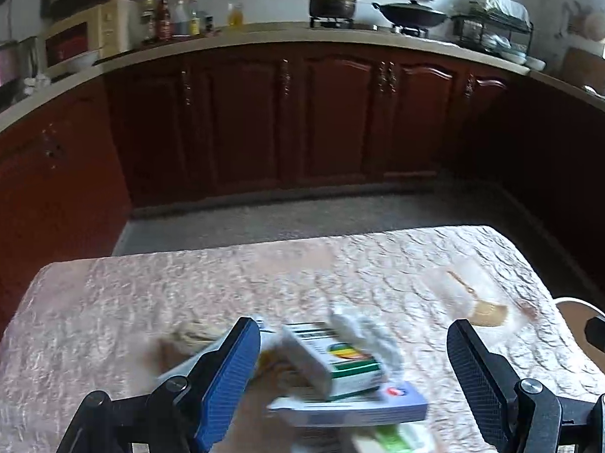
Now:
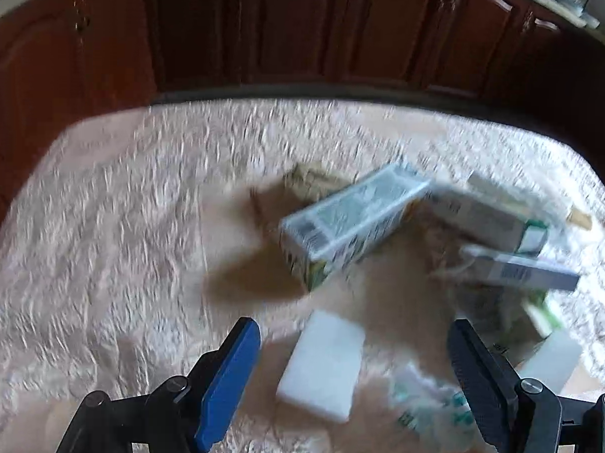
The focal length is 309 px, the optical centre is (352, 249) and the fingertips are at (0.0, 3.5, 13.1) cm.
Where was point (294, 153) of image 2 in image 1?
[192, 305]
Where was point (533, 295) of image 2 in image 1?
[368, 429]
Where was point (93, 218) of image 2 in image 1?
[60, 355]
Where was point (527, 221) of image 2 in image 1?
[337, 370]
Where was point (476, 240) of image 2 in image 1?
[309, 385]
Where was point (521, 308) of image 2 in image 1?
[351, 442]
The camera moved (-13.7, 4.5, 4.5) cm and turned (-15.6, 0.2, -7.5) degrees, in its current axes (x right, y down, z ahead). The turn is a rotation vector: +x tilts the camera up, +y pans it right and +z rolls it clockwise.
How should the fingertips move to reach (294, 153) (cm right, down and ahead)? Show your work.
Same point in image 1: (192, 305)
Lens distortion: too large to triangulate
Depth by eye: about 28.7 cm
Right of the camera: about -5.7 cm
Down from the camera: about -9.4 cm
From the fingertips = (right, down, depth) - fingertips = (-5.7, -9.4, 28.7) - (0.0, 3.5, 13.1) = (-5.7, -12.9, 15.6) cm
Would closing now pinch that exact spot? no
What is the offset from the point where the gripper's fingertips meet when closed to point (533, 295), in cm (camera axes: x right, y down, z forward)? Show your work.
Same point in image 1: (368, 429)
Lens distortion: too large to triangulate
Depth by eye: about 19.6 cm
Right of the camera: about 13.2 cm
Down from the camera: about 3.4 cm
From the fingertips = (right, down, depth) - fingertips = (13.2, 3.4, 19.6) - (0.0, 3.5, 13.1) = (13.2, -0.1, 6.5) cm
Would closing now pinch that exact spot? no
